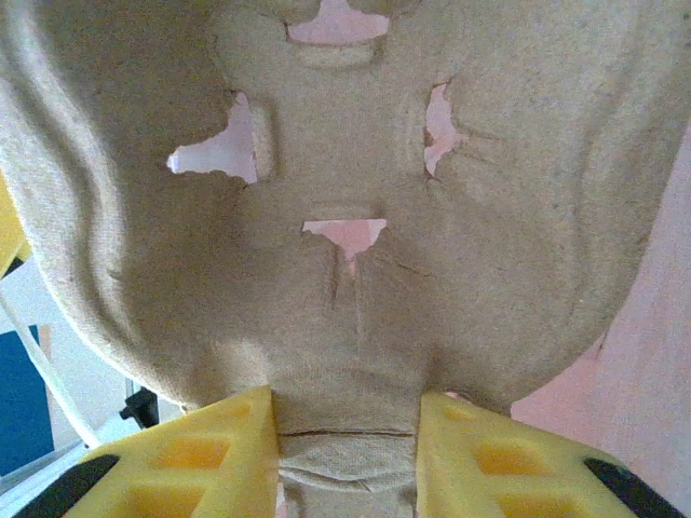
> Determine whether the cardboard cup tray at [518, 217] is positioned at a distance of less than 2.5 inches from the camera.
Nope.
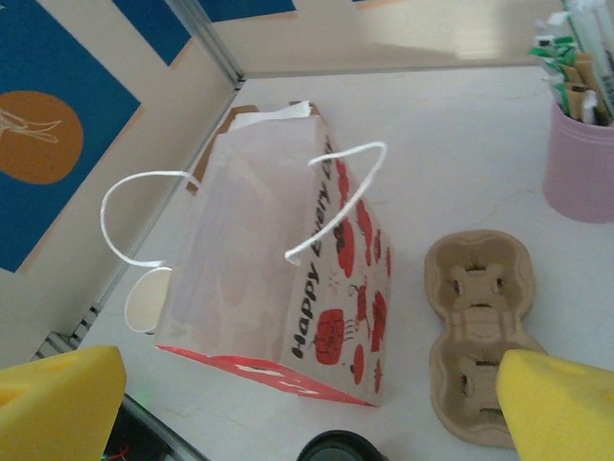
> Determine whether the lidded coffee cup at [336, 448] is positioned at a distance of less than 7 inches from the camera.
Nope.
